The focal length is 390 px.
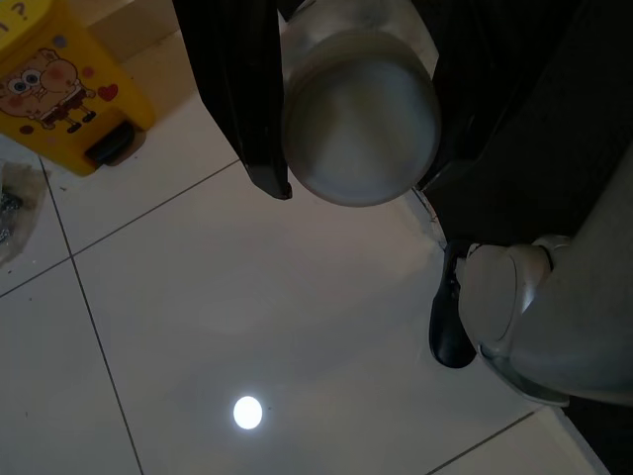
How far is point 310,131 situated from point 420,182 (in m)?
0.034

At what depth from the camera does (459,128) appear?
0.085 metres

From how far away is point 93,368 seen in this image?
0.629 metres

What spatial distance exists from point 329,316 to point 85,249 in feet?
1.433

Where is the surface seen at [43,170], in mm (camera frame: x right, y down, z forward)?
(-503, -136, 711)

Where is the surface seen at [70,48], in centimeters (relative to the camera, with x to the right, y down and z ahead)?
(-31.1, -24.7, 48.8)

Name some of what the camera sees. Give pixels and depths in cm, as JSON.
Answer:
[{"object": "pale round bottle", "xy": [361, 123], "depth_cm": 8.6}, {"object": "small yellow bin", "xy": [64, 83], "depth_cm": 52.0}]

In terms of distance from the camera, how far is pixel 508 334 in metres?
0.248

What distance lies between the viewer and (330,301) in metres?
0.596

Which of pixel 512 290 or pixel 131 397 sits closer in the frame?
pixel 512 290

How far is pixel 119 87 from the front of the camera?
0.596m

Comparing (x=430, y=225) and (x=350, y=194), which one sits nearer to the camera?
(x=350, y=194)

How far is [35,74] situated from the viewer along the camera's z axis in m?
0.482

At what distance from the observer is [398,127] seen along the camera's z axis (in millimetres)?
86

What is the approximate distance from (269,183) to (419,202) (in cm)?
54.5

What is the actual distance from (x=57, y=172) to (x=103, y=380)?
1.253ft

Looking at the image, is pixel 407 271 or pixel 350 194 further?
pixel 407 271

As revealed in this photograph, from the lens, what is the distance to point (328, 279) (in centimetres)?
60.4
